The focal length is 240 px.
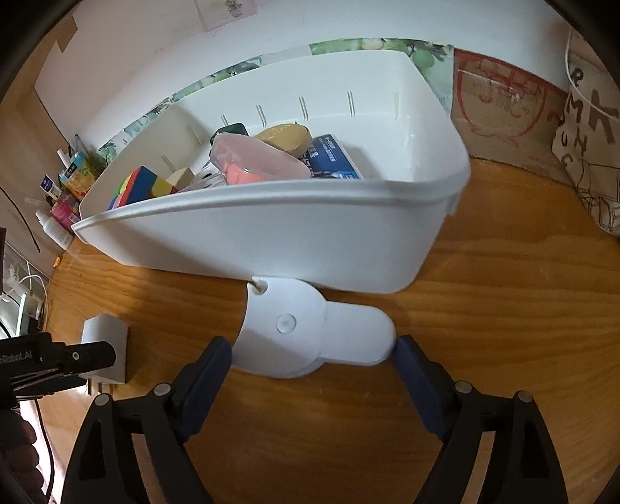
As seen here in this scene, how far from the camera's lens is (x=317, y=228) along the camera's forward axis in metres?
0.082

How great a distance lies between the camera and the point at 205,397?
3.05 inches

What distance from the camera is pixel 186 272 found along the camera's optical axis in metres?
0.170

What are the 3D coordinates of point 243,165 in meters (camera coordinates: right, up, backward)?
(-0.035, 0.054, -0.108)

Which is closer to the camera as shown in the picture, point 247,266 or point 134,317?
point 247,266

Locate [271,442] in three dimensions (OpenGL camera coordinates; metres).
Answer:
(-0.023, -0.091, -0.106)

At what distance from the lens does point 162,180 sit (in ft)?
0.506

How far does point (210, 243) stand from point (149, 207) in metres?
0.036

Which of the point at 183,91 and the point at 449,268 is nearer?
the point at 449,268

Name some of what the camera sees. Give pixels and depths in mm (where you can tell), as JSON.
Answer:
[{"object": "white bin", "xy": [271, 233], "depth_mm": 91}, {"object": "printed bag", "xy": [593, 155]}, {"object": "colour cube puzzle", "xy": [136, 186], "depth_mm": 132}, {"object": "adapter", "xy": [105, 328]}, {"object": "blue booklet", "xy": [333, 155], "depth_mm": 150}, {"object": "cardboard box", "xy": [504, 109]}]

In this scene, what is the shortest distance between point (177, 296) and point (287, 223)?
0.136 m

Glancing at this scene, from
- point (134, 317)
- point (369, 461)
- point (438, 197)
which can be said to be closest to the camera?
point (438, 197)

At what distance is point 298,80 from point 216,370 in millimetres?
291

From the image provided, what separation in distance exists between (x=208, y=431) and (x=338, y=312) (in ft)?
0.358

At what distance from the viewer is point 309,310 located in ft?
0.390

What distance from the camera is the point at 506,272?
0.120 meters

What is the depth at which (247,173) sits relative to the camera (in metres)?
0.104

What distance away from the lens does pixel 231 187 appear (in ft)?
0.233
